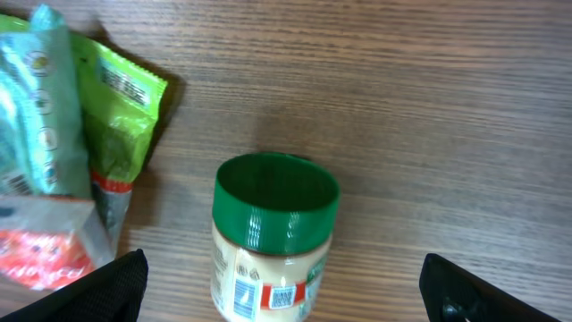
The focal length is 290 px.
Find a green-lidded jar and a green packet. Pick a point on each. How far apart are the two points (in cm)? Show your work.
Green-lidded jar: at (277, 191), depth ≈ 13.9 cm
Green packet: at (120, 89), depth ≈ 17.1 cm
Gap across the image ≈ 11.0 cm
Depth gap = 17.1 - 13.9 = 3.2 cm
Straight-line distance = sqrt(gap across the image^2 + depth gap^2) = sqrt(11.0^2 + 3.2^2) = 11.5 cm
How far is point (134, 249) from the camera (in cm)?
23.3
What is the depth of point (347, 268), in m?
0.214
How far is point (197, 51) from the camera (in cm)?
16.7
